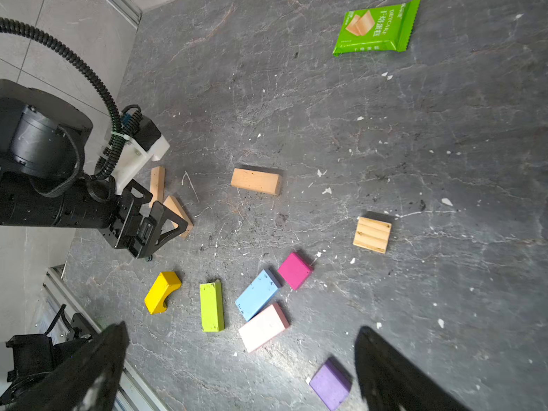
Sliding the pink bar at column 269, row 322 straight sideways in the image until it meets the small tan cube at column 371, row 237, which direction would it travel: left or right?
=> Right
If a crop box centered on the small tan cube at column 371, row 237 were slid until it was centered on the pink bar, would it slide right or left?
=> Left
